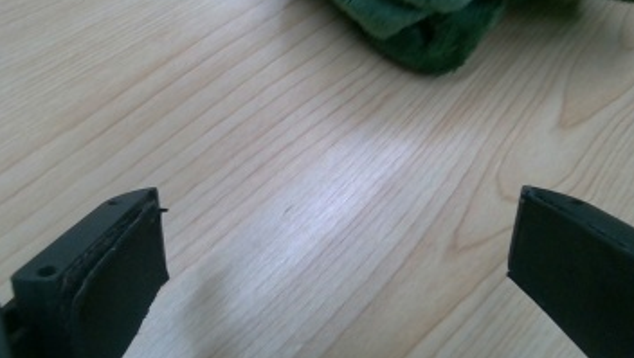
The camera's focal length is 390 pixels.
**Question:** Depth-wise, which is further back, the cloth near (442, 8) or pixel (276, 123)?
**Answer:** Pixel (276, 123).

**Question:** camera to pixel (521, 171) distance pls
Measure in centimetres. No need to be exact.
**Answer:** 15 cm.

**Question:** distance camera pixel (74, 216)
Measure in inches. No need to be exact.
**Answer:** 5 in.

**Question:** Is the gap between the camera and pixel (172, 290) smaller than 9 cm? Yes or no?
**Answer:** No.

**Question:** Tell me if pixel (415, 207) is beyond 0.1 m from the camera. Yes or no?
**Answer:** Yes.

